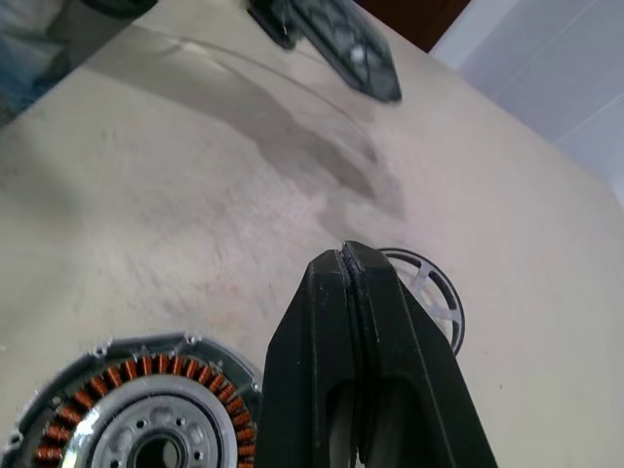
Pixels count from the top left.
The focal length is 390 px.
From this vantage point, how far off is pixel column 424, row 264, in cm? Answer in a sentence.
Along the camera's viewing axis, pixel column 424, row 264 is 25.5 cm out.
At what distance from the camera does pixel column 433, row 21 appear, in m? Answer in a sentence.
From the viewpoint of this photo, pixel column 433, row 21 is 0.876 m away.
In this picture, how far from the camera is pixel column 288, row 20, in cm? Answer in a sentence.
Relative to the camera, pixel column 288, row 20 sits at a depth of 24.0 cm.
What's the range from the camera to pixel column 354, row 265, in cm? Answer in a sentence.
The camera is separated from pixel column 354, row 265 by 8.0 cm.
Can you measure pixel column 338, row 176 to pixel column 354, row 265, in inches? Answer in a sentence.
The segment joining pixel column 338, row 176 and pixel column 354, row 265 has a length of 9.8 in.
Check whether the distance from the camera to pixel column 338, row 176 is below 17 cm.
no
